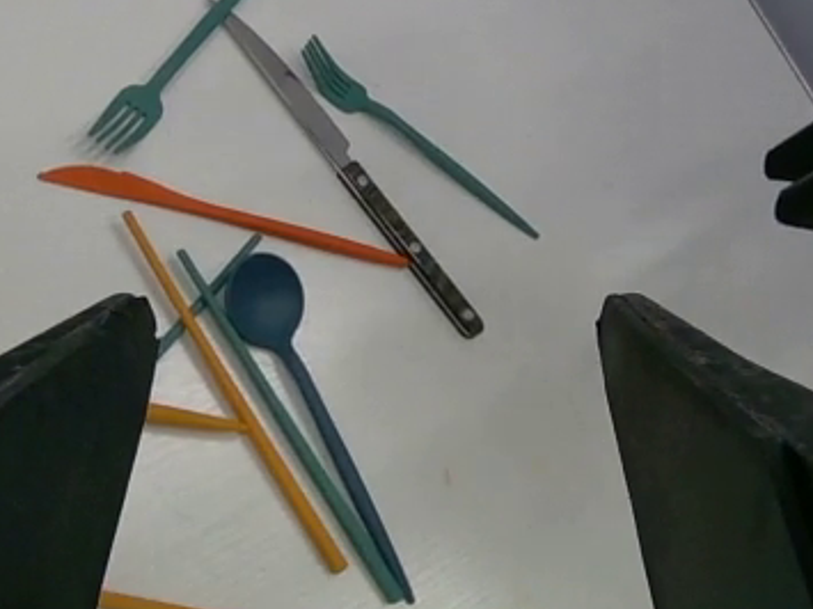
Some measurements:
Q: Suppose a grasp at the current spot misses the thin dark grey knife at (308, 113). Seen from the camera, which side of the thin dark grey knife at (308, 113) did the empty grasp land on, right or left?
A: right
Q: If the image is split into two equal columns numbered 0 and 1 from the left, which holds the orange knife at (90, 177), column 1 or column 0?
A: column 0
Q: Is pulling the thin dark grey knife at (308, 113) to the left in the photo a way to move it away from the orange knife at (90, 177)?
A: no
